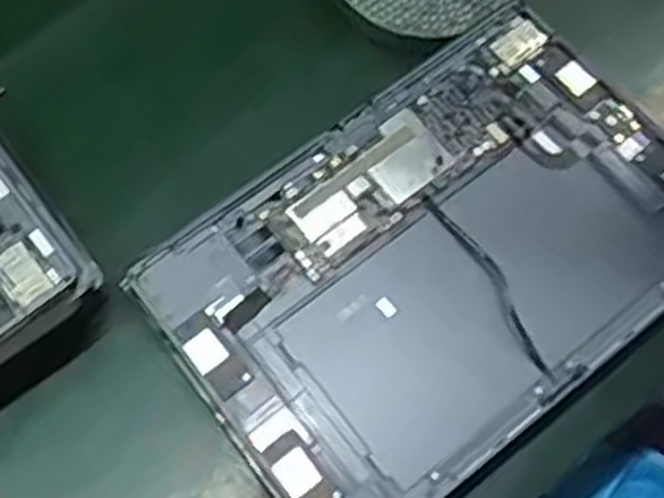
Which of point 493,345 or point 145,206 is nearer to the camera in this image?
point 493,345

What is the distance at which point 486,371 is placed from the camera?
1.463 ft

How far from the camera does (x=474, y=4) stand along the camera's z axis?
569 millimetres

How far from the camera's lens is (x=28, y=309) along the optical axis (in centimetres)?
41.4

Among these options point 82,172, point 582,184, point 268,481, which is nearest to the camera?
point 268,481

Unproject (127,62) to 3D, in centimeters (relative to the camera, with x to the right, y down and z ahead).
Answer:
(-12.0, -11.0, 53.7)

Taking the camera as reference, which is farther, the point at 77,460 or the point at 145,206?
the point at 145,206

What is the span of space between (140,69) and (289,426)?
0.23m

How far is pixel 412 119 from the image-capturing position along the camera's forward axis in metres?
0.50

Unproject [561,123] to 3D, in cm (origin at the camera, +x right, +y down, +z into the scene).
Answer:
(12.1, -6.7, 50.3)

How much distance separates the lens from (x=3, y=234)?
1.399ft

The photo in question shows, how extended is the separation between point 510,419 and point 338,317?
0.09 m

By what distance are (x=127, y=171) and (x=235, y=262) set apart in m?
0.14

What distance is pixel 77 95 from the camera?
1.782 ft

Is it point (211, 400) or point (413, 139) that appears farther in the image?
point (413, 139)

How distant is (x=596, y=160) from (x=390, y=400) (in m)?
0.17

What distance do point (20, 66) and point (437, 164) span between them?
0.829 feet

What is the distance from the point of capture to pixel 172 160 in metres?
0.56

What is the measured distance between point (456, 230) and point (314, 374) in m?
0.10

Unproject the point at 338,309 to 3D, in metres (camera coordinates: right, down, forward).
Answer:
(0.003, 0.029, 0.456)

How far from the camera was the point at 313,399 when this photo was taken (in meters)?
0.44

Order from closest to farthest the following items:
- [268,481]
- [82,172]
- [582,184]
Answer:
[268,481]
[582,184]
[82,172]

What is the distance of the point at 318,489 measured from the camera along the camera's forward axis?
41.8 cm
